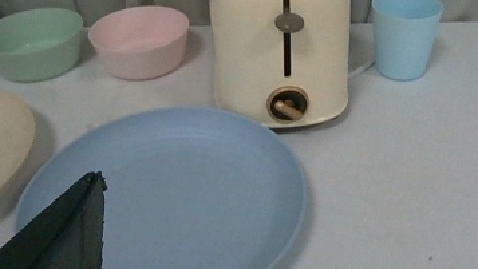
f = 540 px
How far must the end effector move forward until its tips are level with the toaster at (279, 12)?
Estimated 33.6 cm.
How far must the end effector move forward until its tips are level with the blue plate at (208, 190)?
Estimated 26.0 cm.
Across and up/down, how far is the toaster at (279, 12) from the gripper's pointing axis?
The gripper should go 0.9 cm right and 12.6 cm down.
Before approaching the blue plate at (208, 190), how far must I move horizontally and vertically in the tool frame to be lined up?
It's 5.1 cm left and 25.8 cm down.
